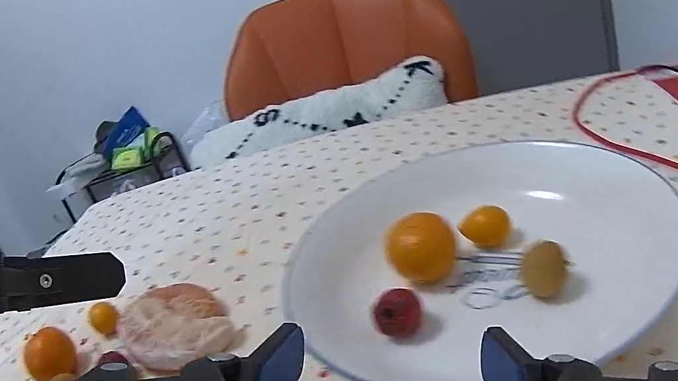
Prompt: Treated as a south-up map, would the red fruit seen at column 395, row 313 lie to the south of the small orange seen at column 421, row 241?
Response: No

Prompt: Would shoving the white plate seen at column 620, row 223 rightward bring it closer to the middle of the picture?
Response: No

